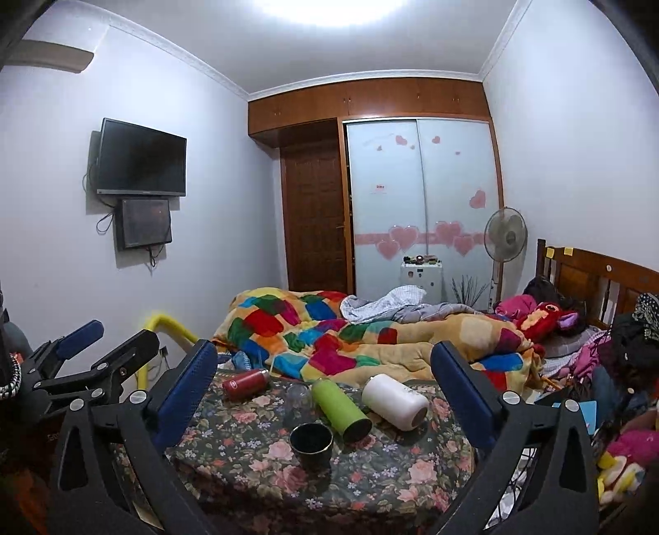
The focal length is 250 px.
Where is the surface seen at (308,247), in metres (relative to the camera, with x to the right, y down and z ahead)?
(-0.161, -0.316, 3.177)

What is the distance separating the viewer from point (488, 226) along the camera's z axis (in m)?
1.560

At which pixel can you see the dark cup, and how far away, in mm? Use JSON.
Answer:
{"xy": [311, 445], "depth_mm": 378}

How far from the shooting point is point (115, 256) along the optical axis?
1.073 metres

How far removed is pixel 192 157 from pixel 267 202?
4.431 feet

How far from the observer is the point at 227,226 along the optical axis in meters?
2.201

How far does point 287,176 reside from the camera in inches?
121.48

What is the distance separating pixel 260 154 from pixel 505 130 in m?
2.651

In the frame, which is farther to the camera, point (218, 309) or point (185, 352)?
point (218, 309)

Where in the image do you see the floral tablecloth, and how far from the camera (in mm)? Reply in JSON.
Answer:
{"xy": [371, 486], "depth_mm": 311}

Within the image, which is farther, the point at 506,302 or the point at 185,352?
the point at 185,352

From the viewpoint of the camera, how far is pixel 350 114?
6.998 ft

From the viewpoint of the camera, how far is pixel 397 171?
85.49 inches

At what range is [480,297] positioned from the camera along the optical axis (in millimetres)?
2034

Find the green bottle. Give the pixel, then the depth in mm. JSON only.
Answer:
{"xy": [341, 410], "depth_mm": 451}

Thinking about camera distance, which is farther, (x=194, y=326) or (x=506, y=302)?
(x=194, y=326)

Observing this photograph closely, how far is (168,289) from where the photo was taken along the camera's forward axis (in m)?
1.489

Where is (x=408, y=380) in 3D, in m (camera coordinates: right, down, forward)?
(0.268, 0.332, 0.702)

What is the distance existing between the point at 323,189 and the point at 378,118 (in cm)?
115.0

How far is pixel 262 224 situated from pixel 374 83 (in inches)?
78.73
